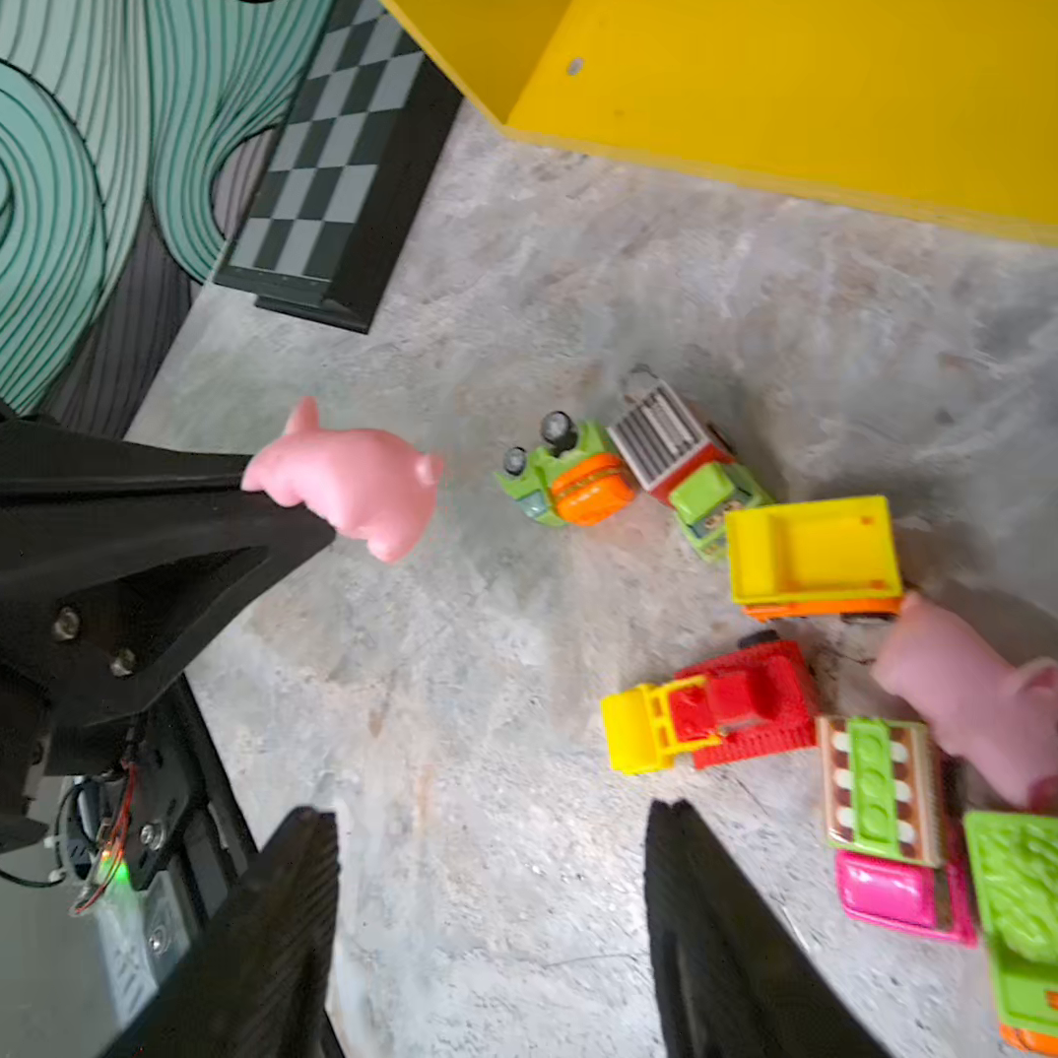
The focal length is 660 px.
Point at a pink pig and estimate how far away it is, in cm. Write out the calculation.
Position in the image: (359, 477)
Endpoints: (276, 440), (430, 519)
Span in the image = sqrt((430 - 276)**2 + (519 - 440)**2) = 173 px
Actual span ~ 4.1 cm
Distance = focal length * actual span / span in the image = 660 * 4.1 / 173 = 15.6 cm
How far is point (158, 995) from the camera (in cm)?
6.2
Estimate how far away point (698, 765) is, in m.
0.205
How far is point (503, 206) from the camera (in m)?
0.355
